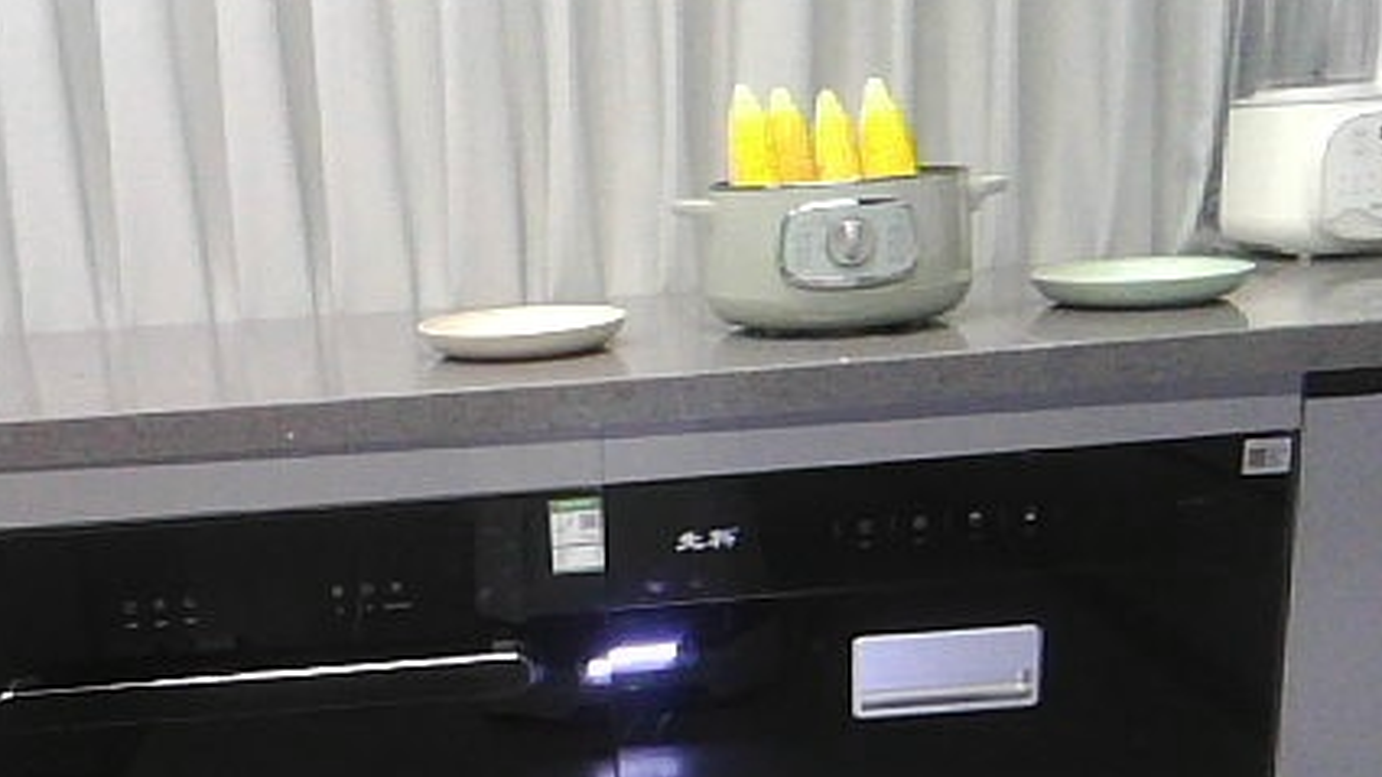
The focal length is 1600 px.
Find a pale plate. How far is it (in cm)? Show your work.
Location: (512, 333)
Opposite edges: (421, 333), (612, 333)
Size in the image = 612 - 421 = 191 px
Actual size ≈ 17.5 cm
Distance from the camera = focal length × actual size / size in the image = 1600 × 17.5 / 191 = 146.6 cm
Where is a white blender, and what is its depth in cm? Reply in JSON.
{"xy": [1338, 128], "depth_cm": 168.6}
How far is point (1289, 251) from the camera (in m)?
1.77
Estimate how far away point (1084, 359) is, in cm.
131.8
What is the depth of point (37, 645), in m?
1.36
